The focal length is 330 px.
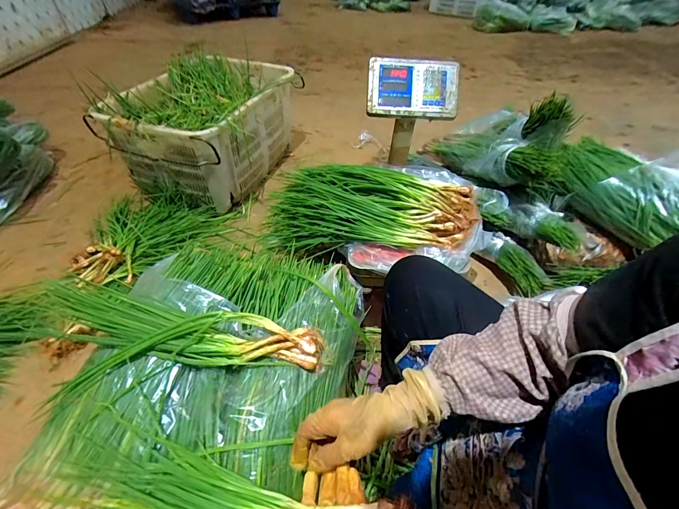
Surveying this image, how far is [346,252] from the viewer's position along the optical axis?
0.82 meters

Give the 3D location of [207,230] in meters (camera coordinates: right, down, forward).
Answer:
(-0.465, -0.083, 1.174)

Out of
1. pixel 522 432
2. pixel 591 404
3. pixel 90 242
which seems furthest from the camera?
pixel 90 242

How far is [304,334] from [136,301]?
11.88 inches

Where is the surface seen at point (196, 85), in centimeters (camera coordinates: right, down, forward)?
(-57.9, -68.5, 135.1)

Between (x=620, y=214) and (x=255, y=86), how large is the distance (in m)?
1.50

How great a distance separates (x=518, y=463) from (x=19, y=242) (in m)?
1.55

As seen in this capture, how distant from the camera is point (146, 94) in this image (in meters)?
1.23

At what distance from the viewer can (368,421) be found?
365mm

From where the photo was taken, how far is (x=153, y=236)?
1.08 m

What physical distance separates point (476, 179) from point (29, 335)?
4.540 ft

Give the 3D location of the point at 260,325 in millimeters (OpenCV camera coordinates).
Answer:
(-127, 114, 534)

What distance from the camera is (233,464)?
45.0cm

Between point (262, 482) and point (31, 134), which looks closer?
point (262, 482)

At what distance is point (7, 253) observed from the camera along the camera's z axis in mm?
1111

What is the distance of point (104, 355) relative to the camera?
21.72 inches

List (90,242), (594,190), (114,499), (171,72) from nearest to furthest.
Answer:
1. (114,499)
2. (594,190)
3. (90,242)
4. (171,72)

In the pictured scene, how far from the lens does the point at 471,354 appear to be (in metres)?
0.37

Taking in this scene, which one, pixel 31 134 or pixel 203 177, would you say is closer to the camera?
pixel 203 177

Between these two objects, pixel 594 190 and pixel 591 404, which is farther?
pixel 594 190

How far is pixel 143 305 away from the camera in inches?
22.50

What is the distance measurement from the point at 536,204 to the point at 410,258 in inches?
26.77

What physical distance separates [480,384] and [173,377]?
0.45m
